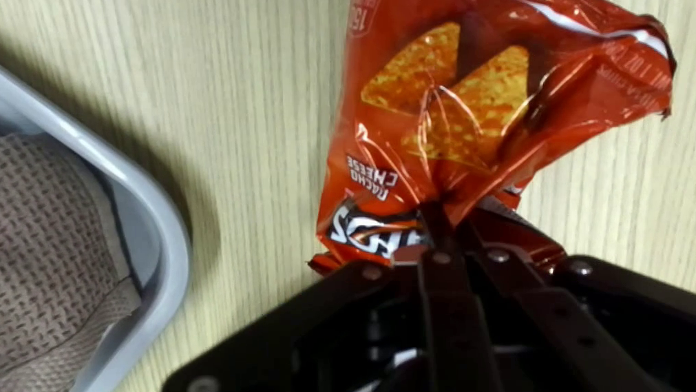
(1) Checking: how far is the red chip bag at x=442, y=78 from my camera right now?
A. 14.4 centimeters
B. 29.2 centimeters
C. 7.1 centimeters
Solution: A
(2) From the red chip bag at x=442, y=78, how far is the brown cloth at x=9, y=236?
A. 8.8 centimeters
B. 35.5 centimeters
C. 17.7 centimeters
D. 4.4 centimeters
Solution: C
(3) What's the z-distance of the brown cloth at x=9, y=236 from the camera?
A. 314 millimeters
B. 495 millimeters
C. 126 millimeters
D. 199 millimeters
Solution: D
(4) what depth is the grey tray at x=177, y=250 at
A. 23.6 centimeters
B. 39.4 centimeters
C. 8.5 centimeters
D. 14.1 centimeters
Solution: A
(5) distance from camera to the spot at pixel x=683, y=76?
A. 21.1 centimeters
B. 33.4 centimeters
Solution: A
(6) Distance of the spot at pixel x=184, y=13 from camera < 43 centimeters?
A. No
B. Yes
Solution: B
